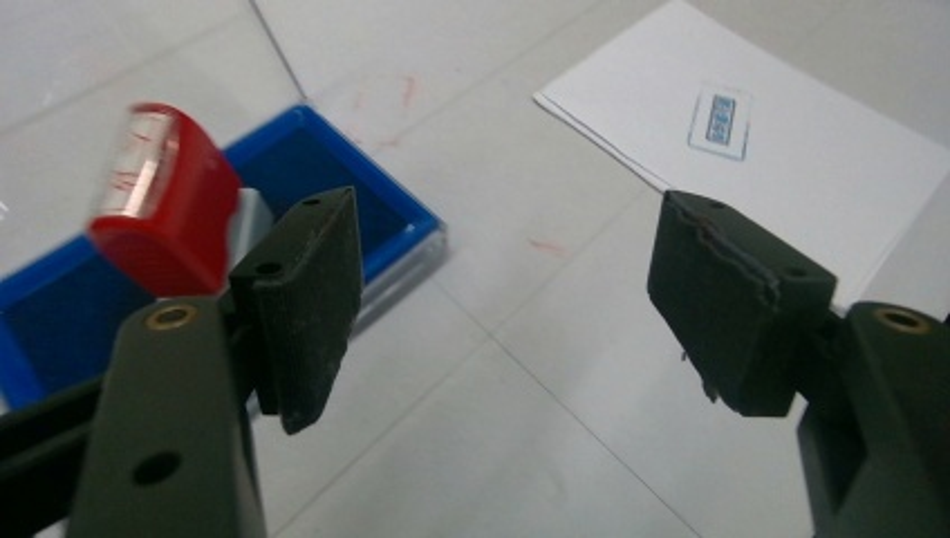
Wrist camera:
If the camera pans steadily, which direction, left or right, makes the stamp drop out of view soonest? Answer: right
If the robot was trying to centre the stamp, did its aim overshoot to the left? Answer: no
